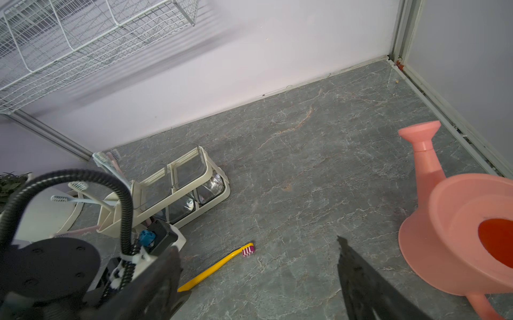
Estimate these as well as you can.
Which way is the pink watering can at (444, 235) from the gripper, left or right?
From the hand's current position, the pink watering can at (444, 235) is to the right.
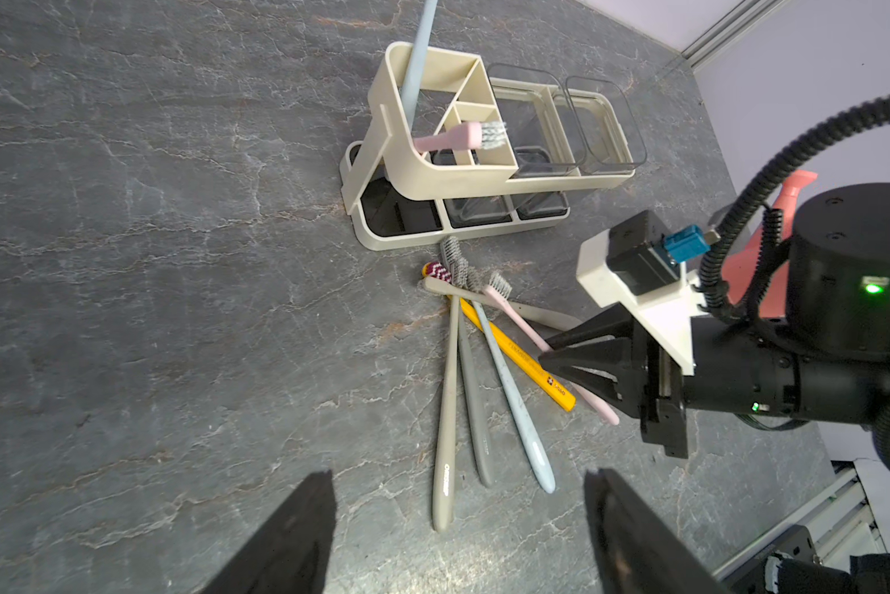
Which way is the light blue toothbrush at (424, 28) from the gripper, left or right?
From the hand's current position, the light blue toothbrush at (424, 28) is to the left.
